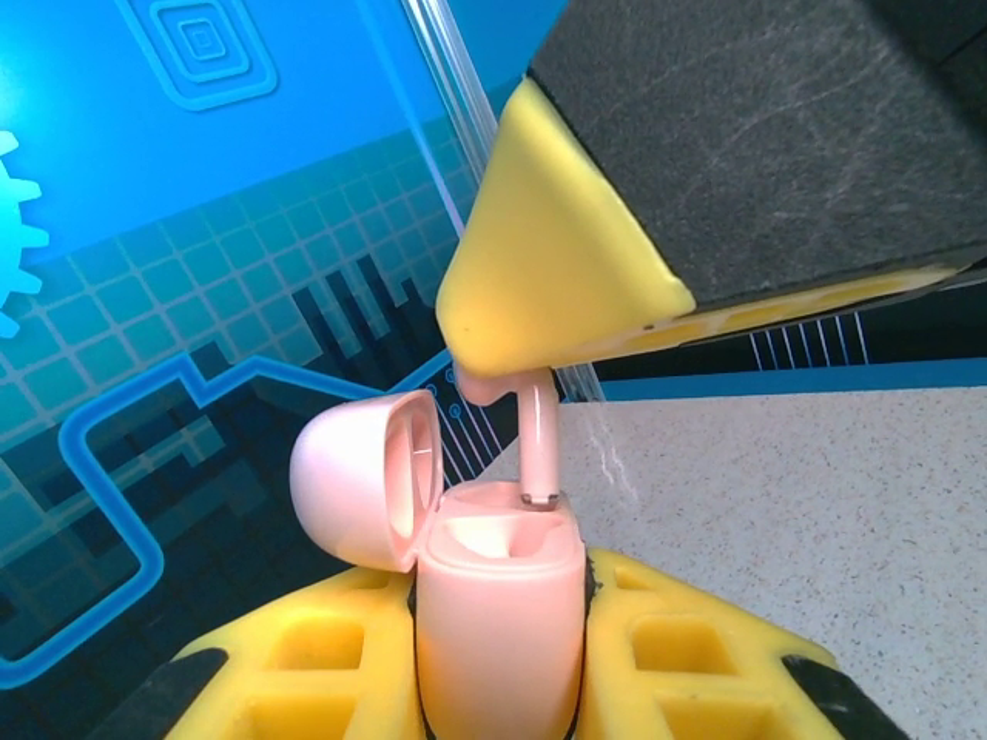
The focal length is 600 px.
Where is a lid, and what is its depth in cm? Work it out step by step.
Pixel: (364, 474)
Opposite edges: (366, 401), (366, 566)
Span in the image = 566 - 401 = 165 px
Physical span ≈ 2.0 cm
Distance = focal length * physical span / span in the image = 600 * 2.0 / 165 = 7.3 cm
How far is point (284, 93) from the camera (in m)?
0.600
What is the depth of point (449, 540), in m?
0.071
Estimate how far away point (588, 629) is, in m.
0.070
